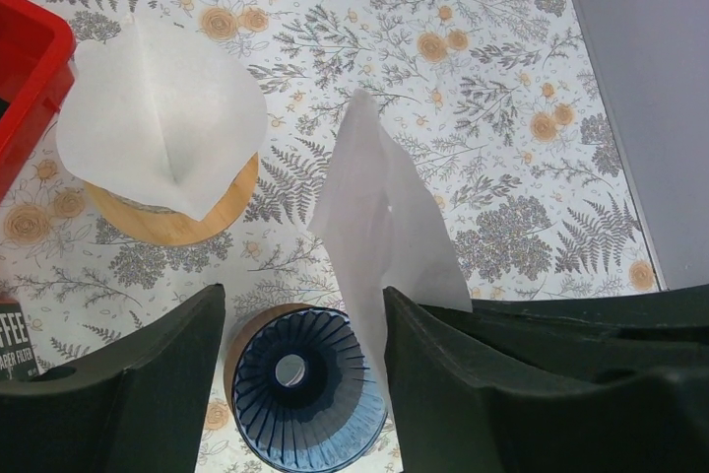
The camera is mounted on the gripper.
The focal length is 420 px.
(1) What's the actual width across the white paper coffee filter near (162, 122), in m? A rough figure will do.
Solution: 0.09 m.
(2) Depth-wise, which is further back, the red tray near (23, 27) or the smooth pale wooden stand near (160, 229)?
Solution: The red tray.
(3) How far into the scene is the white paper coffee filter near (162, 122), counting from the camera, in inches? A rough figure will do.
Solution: 11 in.
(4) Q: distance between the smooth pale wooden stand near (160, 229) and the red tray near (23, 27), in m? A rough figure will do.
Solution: 0.24 m.
